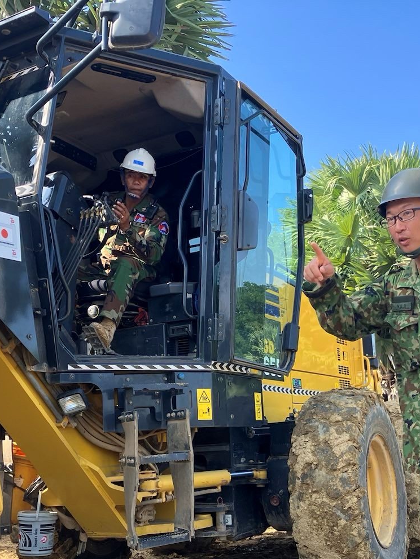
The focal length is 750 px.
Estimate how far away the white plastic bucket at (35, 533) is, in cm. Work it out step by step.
Endpoints: (37, 510), (37, 556)
Physical span ~ 24.0 cm
Apparent span = 556 - 510 = 46 px
Depth = focal length * physical span / apparent span = 750 * 24.0 / 46 = 391.3 cm
